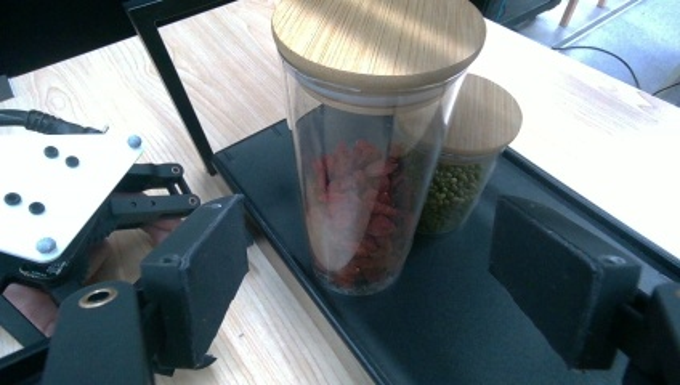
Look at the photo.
Question: How far does the camera sit from point column 489, row 40?
Answer: Approximately 41.8 centimeters.

Question: i need the depth for point column 279, row 257
Answer: Approximately 23.1 centimeters.

Question: I want to know how far point column 621, row 337 is from point column 279, row 257.
Answer: Approximately 19.2 centimeters.

